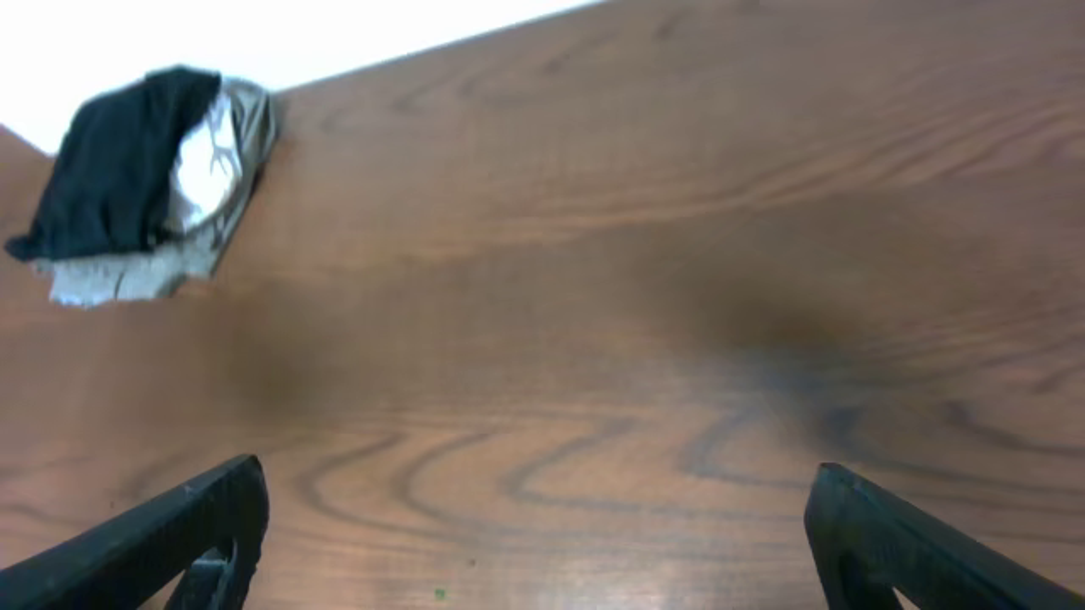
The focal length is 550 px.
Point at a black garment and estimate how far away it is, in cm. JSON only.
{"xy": [104, 205], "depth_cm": 61.5}
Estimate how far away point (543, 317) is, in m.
0.488
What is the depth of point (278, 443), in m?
0.513
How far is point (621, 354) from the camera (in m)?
0.449
